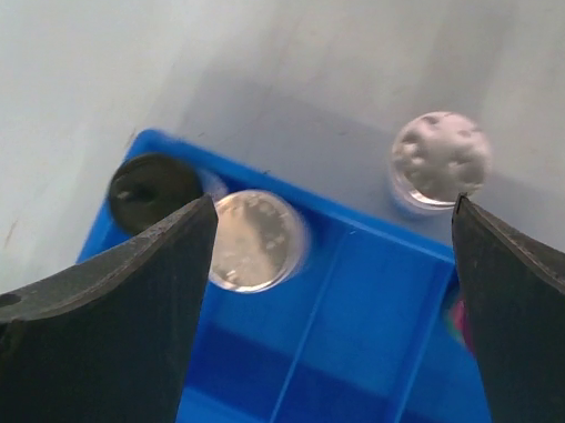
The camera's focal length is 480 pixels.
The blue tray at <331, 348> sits 29.0 centimeters from the gripper's fingertips.
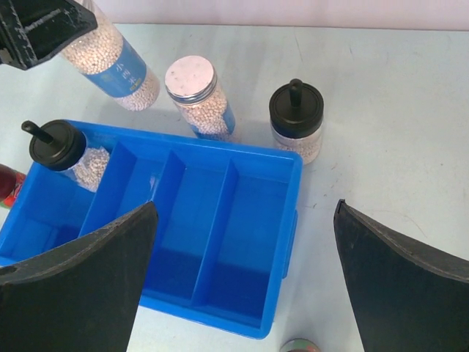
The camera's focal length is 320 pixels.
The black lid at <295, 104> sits 22.3 centimeters from the gripper's fingertips.
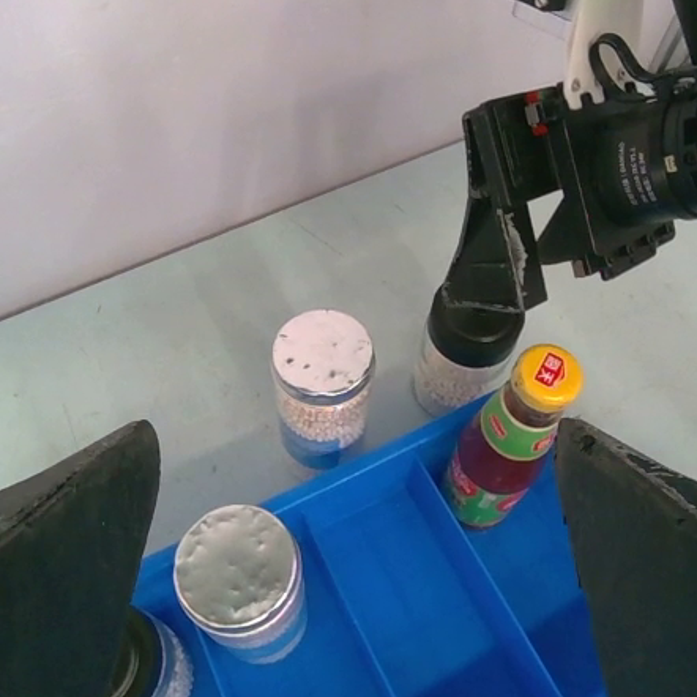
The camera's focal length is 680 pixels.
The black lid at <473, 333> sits 29.7 centimeters from the gripper's fingertips.
